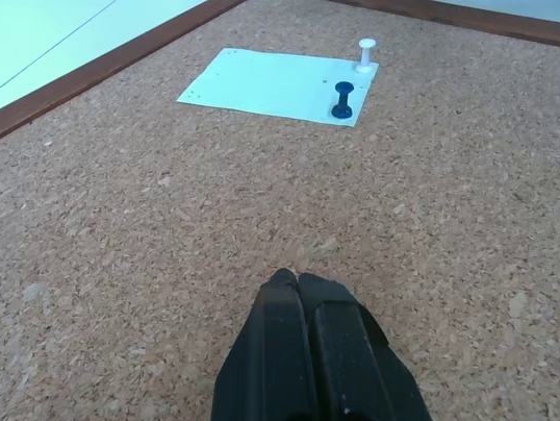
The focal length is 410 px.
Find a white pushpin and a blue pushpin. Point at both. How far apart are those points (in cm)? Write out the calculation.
White pushpin: at (366, 50), depth ≈ 17.1 cm
Blue pushpin: at (345, 101), depth ≈ 15.4 cm
Offset across the image ≈ 3.1 cm
Depth offset = 17.1 − 15.4 = 1.7 cm
Distance = √(offset across the image² + depth offset²) = √(3.1² + 1.7²) = 3.5 cm
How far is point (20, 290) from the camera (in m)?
0.116
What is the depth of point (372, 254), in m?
0.115
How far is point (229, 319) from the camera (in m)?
0.105
